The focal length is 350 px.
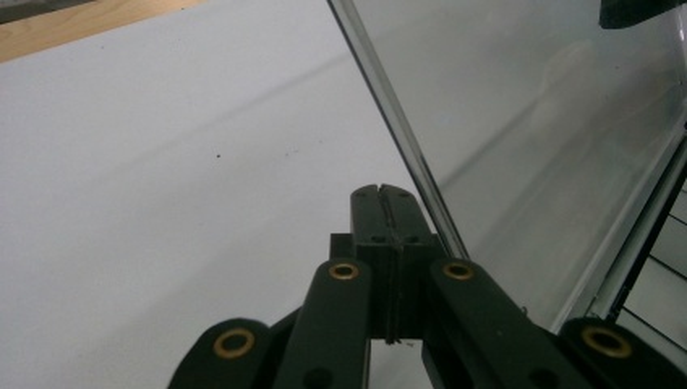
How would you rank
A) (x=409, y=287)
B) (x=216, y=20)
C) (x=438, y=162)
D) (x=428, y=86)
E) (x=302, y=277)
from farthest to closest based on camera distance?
1. (x=216, y=20)
2. (x=428, y=86)
3. (x=438, y=162)
4. (x=302, y=277)
5. (x=409, y=287)

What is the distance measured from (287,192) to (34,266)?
0.11 m

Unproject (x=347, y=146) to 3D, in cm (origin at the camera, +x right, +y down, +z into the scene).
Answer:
(0.2, -2.7, 19.6)

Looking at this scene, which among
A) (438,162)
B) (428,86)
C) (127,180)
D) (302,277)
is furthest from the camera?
(428,86)

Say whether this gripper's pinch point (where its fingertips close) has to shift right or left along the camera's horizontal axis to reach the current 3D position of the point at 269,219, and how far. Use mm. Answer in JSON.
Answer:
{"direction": "left", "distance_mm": 44}

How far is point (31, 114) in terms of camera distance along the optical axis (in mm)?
194

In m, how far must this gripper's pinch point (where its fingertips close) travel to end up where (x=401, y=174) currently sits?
0.08

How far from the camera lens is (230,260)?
151mm

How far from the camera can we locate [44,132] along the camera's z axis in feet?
0.61

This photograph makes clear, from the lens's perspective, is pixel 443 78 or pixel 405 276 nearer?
pixel 405 276

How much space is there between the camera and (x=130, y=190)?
169 mm

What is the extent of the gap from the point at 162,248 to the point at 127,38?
0.583 ft

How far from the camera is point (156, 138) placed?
19.0 cm

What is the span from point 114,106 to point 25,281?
0.351 ft

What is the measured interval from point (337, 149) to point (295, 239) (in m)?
0.06

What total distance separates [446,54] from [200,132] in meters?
0.18

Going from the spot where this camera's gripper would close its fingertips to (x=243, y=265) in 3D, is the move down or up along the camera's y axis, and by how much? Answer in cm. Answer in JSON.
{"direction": "down", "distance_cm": 2.3}

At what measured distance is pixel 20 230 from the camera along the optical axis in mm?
152

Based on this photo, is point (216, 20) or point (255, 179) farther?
point (216, 20)

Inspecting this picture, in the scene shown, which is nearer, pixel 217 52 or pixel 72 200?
pixel 72 200

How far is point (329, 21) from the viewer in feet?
0.91

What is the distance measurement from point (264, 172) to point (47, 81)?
0.501 ft

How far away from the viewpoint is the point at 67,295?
13.7 cm

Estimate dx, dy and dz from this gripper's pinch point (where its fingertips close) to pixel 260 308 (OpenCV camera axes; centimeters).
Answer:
(-4.3, 3.8, 2.6)

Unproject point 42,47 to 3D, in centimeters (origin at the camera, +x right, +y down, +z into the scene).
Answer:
(-22.6, -11.0, 26.2)

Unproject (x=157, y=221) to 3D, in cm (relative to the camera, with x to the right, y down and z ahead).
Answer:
(-8.5, 1.2, 16.0)

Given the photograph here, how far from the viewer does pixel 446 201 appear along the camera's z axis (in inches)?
7.14
